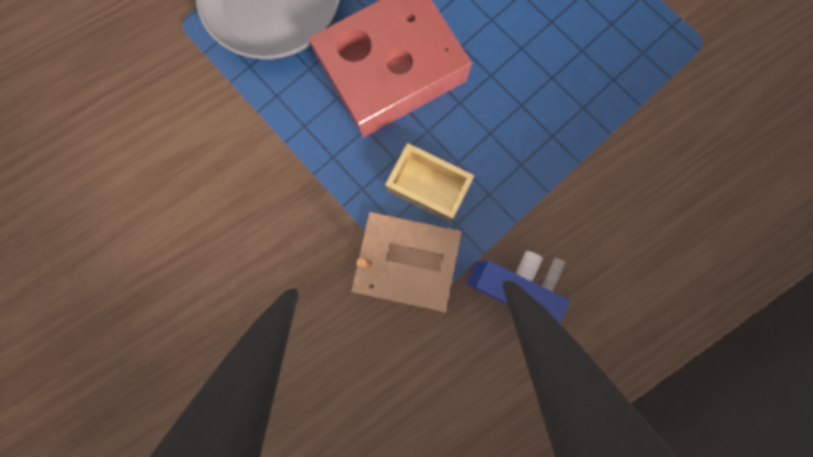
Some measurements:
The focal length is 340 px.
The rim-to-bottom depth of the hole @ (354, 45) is 2.5 centimeters.
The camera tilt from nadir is 7°.
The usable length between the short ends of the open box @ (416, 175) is 6.4 centimeters.
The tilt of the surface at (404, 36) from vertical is 90°.
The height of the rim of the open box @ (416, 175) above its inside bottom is 2.4 centimeters.
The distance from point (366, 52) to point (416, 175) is 14.9 centimeters.
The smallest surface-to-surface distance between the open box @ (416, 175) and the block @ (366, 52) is 4.0 centimeters.
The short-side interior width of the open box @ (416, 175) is 3.8 centimeters.
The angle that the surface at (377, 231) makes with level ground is 0°.
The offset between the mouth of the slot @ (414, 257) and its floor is 0.9 centimeters.
